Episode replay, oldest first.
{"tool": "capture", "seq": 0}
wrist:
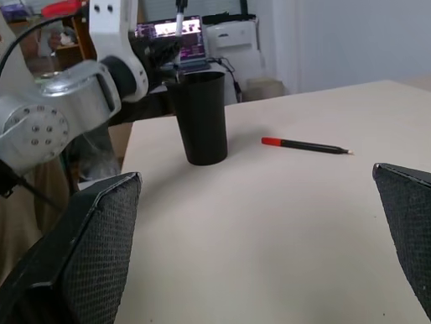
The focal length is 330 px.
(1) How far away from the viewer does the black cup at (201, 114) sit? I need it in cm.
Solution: The black cup at (201, 114) sits about 42.6 centimetres away.
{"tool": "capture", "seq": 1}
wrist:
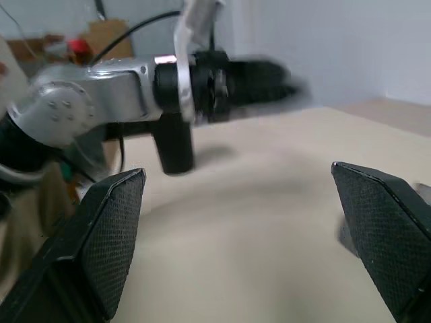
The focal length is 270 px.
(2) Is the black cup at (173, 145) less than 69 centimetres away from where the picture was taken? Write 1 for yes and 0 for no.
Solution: 1
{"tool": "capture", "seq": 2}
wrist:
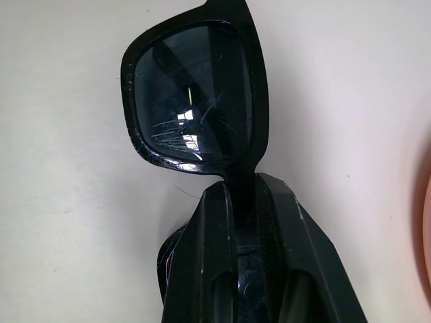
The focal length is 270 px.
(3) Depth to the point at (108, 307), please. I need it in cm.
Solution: 11.0 centimetres, roughly.
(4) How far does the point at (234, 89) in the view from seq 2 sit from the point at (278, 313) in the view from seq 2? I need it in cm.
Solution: roughly 6.8 centimetres
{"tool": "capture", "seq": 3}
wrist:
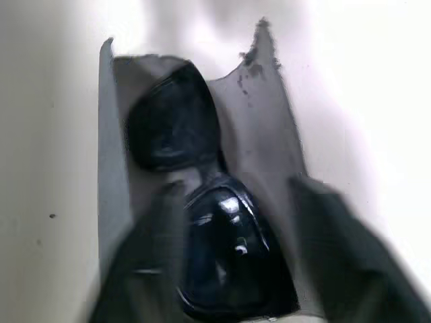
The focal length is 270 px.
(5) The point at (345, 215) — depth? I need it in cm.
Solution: The point at (345, 215) sits about 6.8 centimetres away.
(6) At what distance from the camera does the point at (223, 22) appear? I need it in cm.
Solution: 19.8 centimetres.
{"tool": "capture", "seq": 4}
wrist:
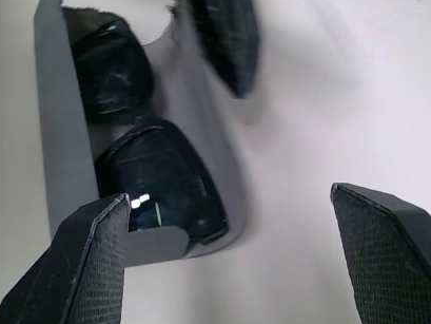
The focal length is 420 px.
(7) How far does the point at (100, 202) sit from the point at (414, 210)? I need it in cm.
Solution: Roughly 6.2 centimetres.
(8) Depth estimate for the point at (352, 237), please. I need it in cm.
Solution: About 9.3 centimetres.
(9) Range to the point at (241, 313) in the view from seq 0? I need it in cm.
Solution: Roughly 22.7 centimetres.
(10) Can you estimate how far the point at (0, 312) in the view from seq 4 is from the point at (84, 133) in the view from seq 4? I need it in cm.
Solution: Looks like 11.4 centimetres.
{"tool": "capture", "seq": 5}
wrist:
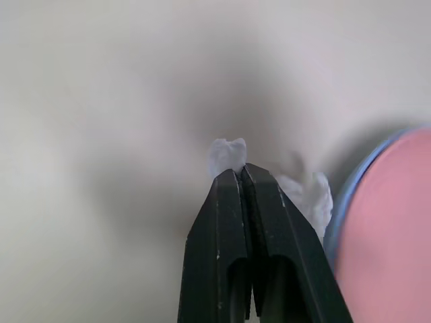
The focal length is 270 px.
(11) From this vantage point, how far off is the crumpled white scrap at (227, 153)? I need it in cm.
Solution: The camera is 10.7 centimetres from the crumpled white scrap at (227, 153).
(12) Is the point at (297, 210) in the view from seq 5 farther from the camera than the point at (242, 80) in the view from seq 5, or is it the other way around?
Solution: The farther one is the point at (242, 80) in the view from seq 5.
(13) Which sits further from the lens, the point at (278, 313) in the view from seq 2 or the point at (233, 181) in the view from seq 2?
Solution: The more distant is the point at (233, 181) in the view from seq 2.
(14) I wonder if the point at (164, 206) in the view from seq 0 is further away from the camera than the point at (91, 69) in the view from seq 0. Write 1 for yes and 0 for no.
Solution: 1
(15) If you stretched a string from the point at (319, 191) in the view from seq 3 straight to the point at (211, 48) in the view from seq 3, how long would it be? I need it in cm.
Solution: Approximately 14.5 centimetres.
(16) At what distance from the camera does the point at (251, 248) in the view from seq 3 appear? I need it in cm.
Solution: 9.8 centimetres, roughly.
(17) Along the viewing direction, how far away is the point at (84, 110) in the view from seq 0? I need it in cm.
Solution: I'd estimate 30.9 centimetres.
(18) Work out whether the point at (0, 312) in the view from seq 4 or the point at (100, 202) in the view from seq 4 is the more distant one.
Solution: The point at (100, 202) in the view from seq 4 lies farther out.
